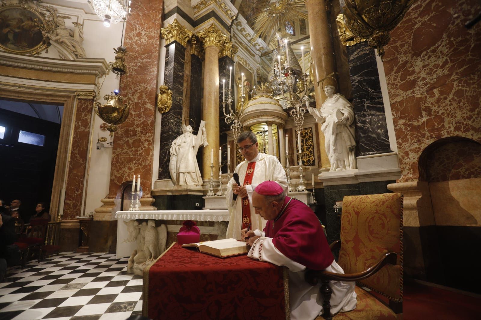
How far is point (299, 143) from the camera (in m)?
4.176
